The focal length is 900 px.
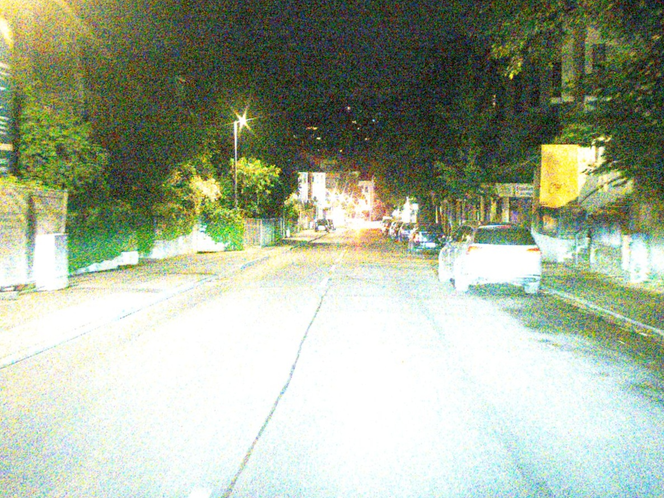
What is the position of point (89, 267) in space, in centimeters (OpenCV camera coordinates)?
(-642, 46, 2444)

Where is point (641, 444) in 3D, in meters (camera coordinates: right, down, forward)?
(2.18, 1.31, 6.28)

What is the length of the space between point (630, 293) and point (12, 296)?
1135 cm

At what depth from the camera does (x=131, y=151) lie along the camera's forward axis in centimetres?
3630

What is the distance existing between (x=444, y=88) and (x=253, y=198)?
11840mm

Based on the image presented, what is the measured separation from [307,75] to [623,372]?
1729 inches

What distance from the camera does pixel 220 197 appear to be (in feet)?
159

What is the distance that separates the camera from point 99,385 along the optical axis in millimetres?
8633

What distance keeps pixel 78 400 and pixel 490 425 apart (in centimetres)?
357

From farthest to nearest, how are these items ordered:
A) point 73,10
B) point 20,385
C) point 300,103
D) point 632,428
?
point 300,103 → point 73,10 → point 20,385 → point 632,428

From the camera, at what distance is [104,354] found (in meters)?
10.8

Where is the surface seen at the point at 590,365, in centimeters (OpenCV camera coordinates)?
(277, 119, 957)

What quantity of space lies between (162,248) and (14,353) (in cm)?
2286

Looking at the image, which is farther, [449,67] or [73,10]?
[449,67]

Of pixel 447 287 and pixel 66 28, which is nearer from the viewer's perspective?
pixel 447 287

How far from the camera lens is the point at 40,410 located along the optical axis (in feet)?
25.1

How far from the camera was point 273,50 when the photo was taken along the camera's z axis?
51.4 meters

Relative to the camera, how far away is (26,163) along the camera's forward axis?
20.2 m

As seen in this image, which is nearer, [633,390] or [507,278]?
[633,390]

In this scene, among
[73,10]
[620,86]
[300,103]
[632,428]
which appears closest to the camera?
[632,428]

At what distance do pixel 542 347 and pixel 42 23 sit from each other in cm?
3120

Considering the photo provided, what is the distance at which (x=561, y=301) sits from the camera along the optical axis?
17.0 meters

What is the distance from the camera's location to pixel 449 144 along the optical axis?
4884 cm
